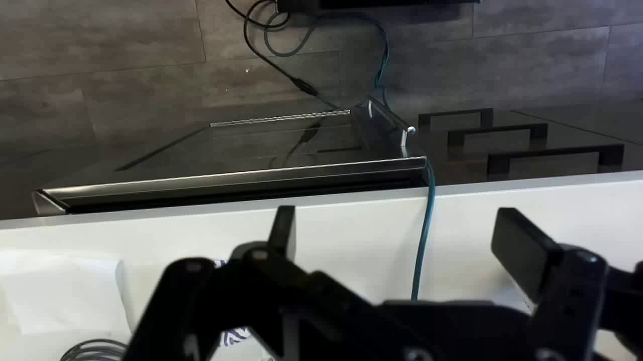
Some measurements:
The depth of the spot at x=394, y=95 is 1.38 m.
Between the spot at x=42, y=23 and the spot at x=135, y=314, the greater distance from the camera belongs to the spot at x=42, y=23.
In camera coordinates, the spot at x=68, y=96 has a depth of 1.37 m.
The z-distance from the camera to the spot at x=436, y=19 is 1.31 m.
